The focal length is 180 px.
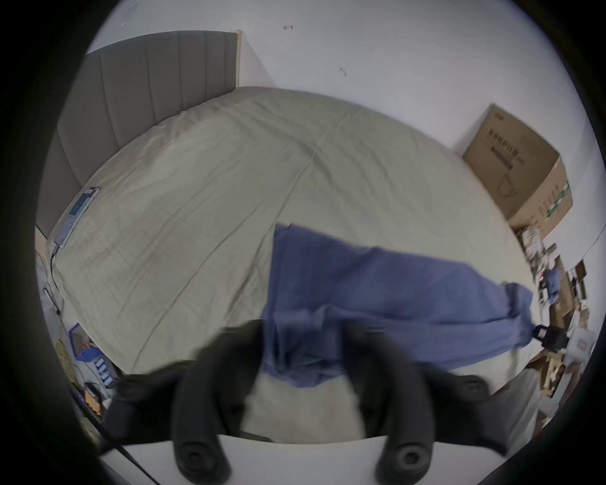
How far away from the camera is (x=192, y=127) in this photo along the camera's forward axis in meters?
0.343

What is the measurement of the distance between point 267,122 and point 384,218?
366 mm

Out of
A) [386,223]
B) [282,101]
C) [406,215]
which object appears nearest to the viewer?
[386,223]

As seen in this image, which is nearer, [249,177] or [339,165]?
[249,177]

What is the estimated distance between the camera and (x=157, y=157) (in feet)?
0.853

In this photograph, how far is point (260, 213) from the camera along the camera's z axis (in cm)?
21.5

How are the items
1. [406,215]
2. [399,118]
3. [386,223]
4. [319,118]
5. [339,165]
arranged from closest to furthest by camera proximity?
[386,223] < [406,215] < [339,165] < [319,118] < [399,118]

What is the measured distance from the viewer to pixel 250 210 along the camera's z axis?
0.216m

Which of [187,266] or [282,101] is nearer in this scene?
[187,266]

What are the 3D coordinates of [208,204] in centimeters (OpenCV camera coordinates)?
(-12.4, -5.1, 21.1)

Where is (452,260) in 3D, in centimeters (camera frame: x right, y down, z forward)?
(25.5, 3.0, 23.7)

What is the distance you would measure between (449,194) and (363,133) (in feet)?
0.995

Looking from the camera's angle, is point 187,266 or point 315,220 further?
point 315,220

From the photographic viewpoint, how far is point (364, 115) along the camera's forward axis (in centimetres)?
62.0

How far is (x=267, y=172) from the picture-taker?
0.263 meters

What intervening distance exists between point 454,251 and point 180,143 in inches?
23.52

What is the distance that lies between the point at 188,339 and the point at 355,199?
27.6 cm

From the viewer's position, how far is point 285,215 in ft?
0.724

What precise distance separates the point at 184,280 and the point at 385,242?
0.246 m

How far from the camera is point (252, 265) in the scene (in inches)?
6.98

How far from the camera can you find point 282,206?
228 mm

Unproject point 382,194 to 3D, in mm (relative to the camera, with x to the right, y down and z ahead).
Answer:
(137, -85, 284)
